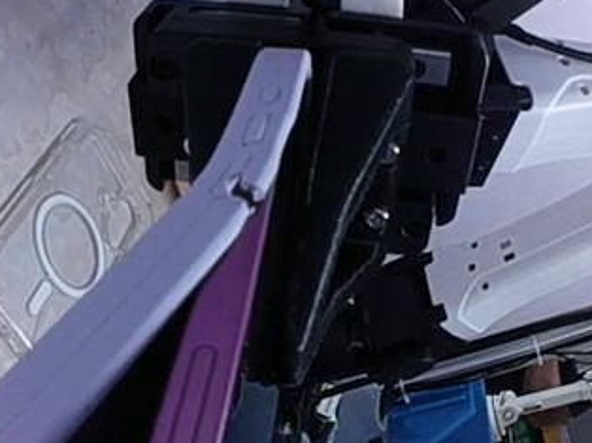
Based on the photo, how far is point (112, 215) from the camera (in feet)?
1.237

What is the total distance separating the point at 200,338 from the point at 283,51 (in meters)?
0.080

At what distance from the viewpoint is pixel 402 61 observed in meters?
0.160

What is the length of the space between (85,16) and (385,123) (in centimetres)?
32.1

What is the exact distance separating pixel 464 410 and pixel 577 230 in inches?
16.69

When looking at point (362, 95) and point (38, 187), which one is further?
point (38, 187)

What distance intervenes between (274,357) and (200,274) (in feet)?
0.145

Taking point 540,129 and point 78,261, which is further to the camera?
point 78,261

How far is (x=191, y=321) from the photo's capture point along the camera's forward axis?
83 millimetres

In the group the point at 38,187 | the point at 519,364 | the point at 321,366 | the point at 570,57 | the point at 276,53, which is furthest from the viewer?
the point at 519,364

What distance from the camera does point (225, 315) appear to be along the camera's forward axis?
0.084 metres

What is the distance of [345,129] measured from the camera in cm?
14.7

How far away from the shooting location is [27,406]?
6.5 cm

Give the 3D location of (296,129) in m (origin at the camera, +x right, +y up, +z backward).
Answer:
(0.000, 0.020, -0.144)

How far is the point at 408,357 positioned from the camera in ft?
1.625

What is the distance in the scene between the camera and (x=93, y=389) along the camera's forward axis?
6.9 centimetres

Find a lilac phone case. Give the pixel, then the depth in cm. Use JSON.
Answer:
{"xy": [53, 391], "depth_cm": 6.7}

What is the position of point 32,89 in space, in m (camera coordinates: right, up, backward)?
(-0.141, 0.069, -0.333)
